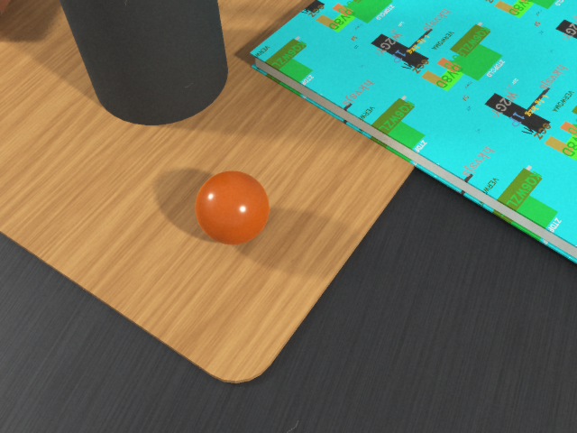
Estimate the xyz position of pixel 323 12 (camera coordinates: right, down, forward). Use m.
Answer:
(0.018, -0.107, 0.356)

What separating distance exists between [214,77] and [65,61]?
0.09 meters

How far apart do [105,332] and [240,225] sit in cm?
6.9

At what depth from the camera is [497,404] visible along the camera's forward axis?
0.818ft

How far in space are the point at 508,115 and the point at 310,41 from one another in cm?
10.4

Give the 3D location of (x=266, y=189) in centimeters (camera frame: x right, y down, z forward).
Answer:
(-1.0, -1.2, 30.5)

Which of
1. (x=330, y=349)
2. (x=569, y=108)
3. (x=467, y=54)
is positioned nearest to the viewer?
(x=330, y=349)

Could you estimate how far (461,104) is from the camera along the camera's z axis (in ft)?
1.04

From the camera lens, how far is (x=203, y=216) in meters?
0.27

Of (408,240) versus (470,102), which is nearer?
(408,240)

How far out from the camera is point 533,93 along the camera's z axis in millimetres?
318

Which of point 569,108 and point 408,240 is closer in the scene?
point 408,240

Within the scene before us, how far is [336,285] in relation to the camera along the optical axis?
0.28m

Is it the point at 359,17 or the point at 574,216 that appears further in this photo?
the point at 359,17

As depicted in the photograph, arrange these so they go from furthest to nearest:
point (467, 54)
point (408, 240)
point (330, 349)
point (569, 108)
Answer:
point (467, 54) > point (569, 108) > point (408, 240) > point (330, 349)

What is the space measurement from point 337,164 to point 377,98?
38 millimetres

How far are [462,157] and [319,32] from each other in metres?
0.10

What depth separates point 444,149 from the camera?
0.30 m

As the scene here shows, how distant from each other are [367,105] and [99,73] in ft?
0.41

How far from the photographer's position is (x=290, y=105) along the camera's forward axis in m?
0.33

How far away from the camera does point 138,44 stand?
0.29m

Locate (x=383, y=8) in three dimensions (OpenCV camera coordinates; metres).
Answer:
(0.050, -0.109, 0.355)

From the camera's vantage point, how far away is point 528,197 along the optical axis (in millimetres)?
285
